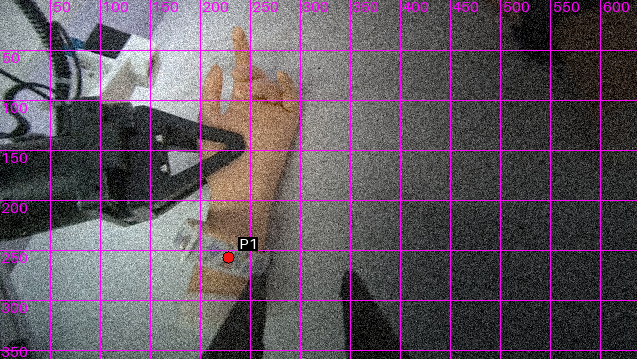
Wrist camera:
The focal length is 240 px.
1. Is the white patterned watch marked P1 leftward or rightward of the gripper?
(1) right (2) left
2
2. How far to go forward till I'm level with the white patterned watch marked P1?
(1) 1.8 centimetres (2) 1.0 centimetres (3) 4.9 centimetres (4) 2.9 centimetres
3
